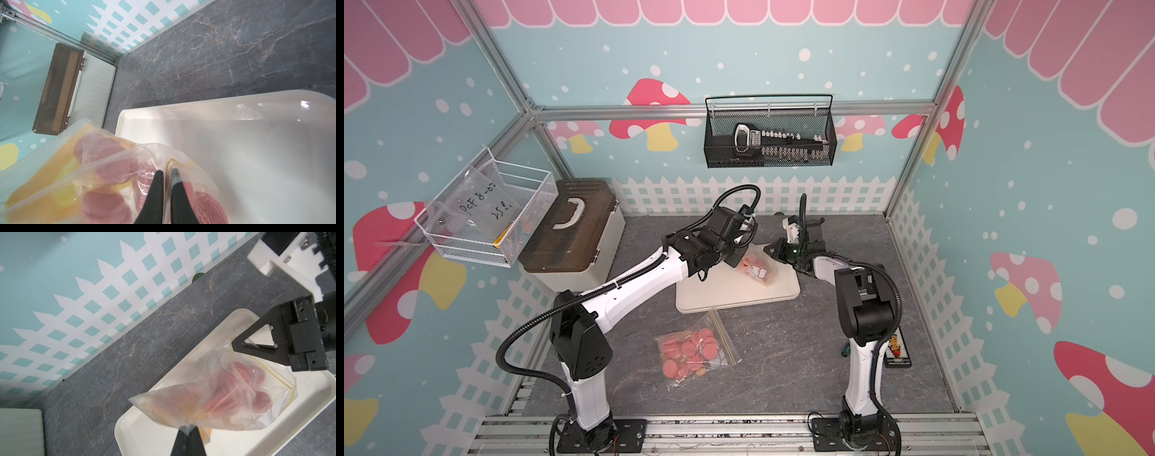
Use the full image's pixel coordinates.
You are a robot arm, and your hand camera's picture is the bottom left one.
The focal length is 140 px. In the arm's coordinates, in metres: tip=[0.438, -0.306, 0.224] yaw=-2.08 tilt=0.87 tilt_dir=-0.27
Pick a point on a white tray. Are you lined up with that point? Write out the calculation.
White tray: at (158, 451)
Spot straight below the gripper: (216, 421)
Offset right in the image: about -0.123 m
Offset up in the image: about -0.055 m
Image right, in the arm's axes = (cos(yaw), sin(yaw)) = (cos(-2.08), sin(-2.08)) = (-0.487, -0.873)
Image up, in the arm's axes = (-sin(yaw), cos(yaw)) = (0.873, -0.487)
Move = offset right * image right + offset up * image up = -0.123 * (-0.487, -0.873) + (-0.055) * (0.873, -0.487) = (0.012, 0.134) m
Goal = tip + move = (0.438, -0.306) + (0.012, 0.134) = (0.450, -0.172) m
Length of the move = sqrt(0.012^2 + 0.134^2) = 0.135 m
Lined up (within 0.02 m)? 0.135 >= 0.02, so no
